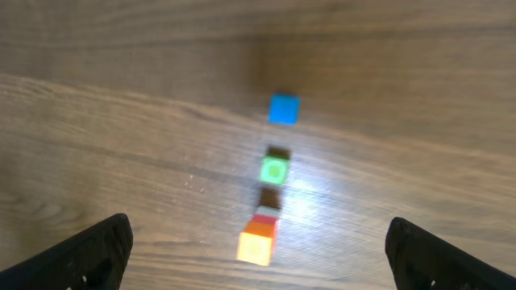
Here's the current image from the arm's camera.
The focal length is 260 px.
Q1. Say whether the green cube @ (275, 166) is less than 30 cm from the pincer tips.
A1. Yep

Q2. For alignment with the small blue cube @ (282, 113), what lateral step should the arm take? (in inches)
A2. 0.8 in to the right, roughly.

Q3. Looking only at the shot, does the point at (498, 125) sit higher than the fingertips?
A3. Yep.

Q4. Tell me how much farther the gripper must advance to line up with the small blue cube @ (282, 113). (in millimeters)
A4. 172 mm or so.

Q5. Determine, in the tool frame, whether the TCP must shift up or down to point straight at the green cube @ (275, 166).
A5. The gripper should go down.

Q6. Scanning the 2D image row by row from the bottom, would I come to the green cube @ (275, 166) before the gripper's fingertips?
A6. Nope.

